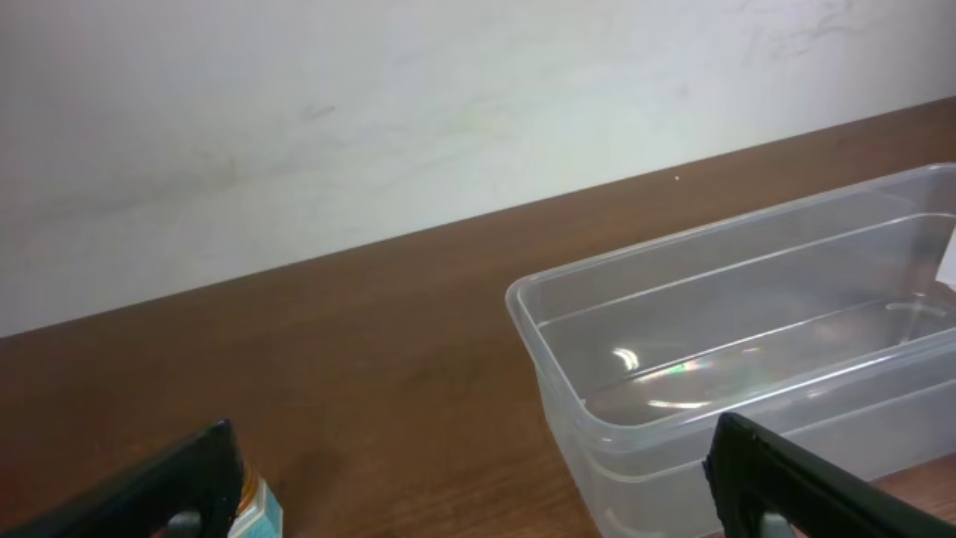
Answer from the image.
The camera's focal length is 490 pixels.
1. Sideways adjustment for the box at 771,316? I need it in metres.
0.209 metres to the right
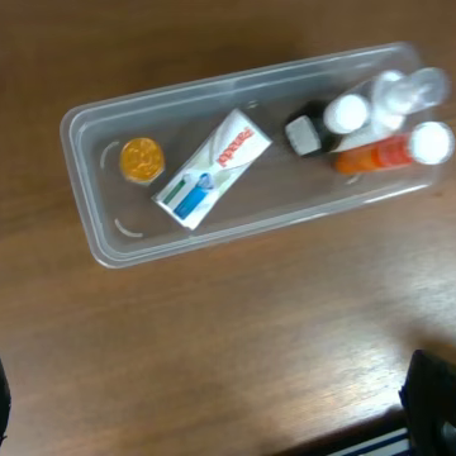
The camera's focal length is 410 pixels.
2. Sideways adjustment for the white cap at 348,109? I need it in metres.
0.117 metres to the right
